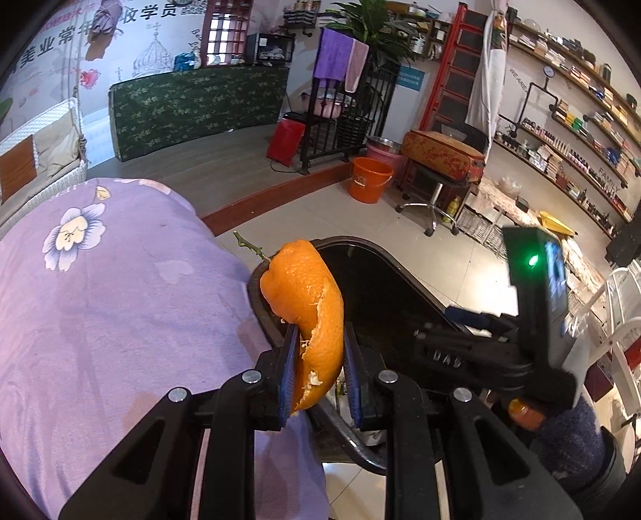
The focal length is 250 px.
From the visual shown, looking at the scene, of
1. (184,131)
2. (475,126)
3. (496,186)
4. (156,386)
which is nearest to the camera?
(156,386)

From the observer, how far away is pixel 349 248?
0.354m

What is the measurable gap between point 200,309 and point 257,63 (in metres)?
2.859

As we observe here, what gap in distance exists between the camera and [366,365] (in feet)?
0.287

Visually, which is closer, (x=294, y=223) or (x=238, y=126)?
(x=294, y=223)

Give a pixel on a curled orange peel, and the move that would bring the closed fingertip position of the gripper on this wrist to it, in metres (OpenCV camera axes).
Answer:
(309,296), offset (-0.006, -0.023, -0.021)

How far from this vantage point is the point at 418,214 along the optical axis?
1.694 metres

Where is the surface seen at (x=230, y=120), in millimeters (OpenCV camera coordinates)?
(-918, -1507, 2028)

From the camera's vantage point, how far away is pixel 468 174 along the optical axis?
3.827 feet

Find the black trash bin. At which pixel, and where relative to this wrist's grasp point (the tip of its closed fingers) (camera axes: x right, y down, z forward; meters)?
(380, 293), offset (0.088, 0.002, 0.229)

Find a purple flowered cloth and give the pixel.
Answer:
[100,300]

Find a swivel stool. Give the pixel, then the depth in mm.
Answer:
[436, 192], 1522 mm

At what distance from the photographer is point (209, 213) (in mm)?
1094

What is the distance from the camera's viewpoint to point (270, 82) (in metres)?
2.055

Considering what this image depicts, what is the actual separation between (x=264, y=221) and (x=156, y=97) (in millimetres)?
1580

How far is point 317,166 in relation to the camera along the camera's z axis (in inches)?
64.34

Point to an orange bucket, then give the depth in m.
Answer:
[369, 180], 1.537 m

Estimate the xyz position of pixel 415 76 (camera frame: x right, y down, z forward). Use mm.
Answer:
(794, -1639, 1495)

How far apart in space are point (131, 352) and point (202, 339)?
0.202 ft

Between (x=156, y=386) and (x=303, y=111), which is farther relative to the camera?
(x=303, y=111)

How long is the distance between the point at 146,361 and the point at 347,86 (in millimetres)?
1684

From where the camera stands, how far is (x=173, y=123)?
1.592 metres
